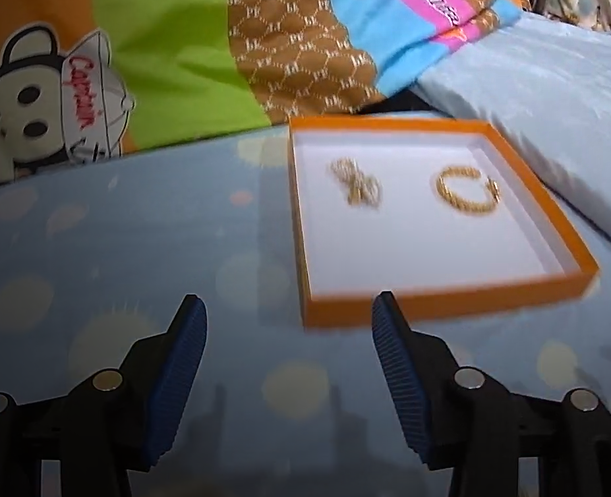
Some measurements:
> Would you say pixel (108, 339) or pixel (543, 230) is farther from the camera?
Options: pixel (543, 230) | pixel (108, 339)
pixel (543, 230)
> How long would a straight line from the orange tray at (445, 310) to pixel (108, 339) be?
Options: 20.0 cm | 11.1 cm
20.0 cm
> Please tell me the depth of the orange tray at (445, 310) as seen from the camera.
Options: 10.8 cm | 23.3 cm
23.3 cm
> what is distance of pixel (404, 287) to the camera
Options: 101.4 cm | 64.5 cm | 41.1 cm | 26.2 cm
26.2 cm
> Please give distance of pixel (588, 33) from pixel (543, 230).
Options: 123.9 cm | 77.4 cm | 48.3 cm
77.4 cm
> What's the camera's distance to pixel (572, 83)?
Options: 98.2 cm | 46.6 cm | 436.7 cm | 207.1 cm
46.6 cm
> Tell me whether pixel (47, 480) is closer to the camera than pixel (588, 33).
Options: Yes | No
Yes
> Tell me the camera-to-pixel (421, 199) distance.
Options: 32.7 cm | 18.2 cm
32.7 cm
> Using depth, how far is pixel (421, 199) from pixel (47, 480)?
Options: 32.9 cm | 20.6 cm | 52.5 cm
32.9 cm
